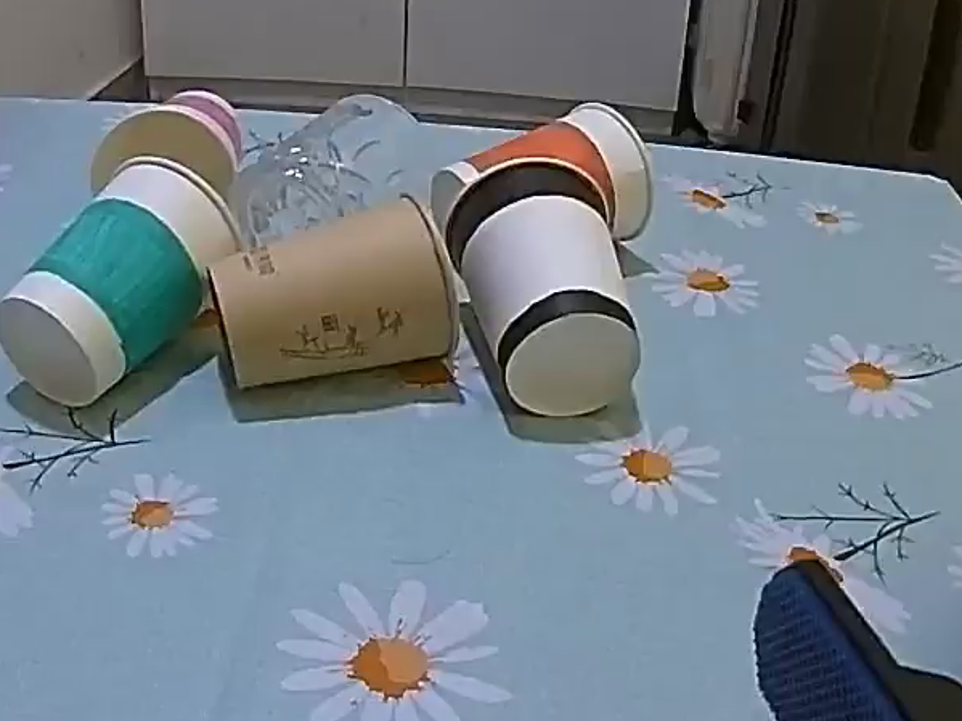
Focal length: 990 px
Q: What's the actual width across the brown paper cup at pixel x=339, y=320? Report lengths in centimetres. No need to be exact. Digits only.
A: 6
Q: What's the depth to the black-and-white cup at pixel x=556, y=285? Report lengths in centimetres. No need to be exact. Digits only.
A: 37
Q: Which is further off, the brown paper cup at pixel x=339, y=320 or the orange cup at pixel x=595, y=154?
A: orange cup
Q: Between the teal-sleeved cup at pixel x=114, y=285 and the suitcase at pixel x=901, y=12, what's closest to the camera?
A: teal-sleeved cup
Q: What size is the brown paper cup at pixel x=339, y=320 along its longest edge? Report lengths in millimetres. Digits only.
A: 89
